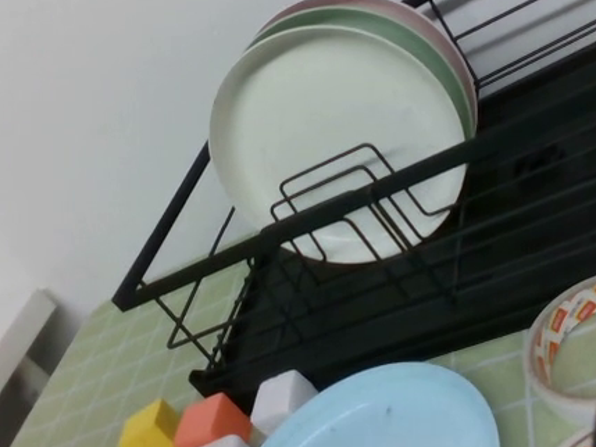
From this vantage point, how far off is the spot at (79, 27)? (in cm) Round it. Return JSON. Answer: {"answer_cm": 82}
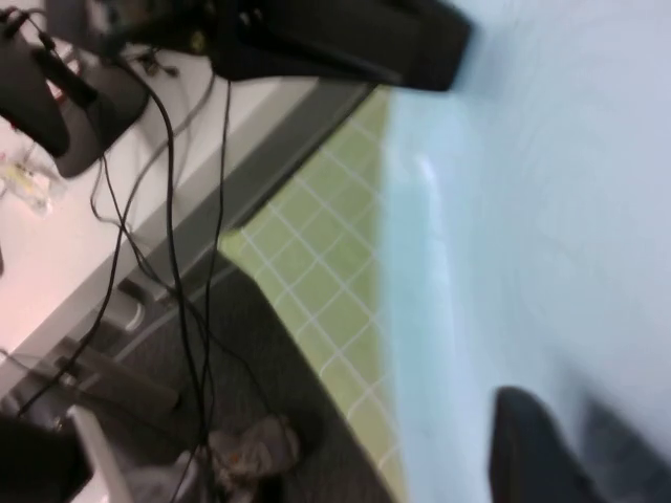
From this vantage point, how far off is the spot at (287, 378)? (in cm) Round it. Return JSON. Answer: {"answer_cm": 148}
